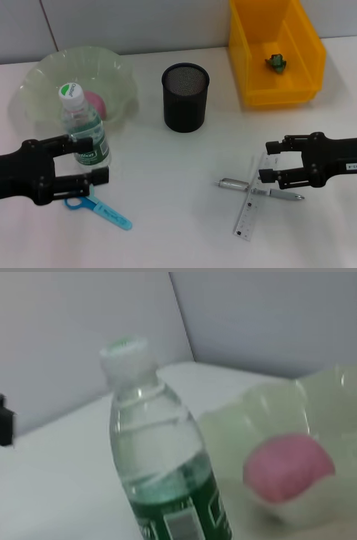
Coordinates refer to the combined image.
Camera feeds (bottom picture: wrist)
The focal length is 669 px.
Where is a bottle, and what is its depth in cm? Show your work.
Position in the image: (171, 498)
Endpoints: (121, 483), (206, 453)
Span in pixels = sqrt((206 - 121)^2 + (483 - 453)^2) = 90 px
Physical span: about 5.7 cm
Distance = focal length * physical span / span in pixels = 669 * 5.7 / 90 = 42.4 cm
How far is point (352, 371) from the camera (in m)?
0.586
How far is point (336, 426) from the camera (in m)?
0.589
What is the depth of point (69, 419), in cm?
88.2
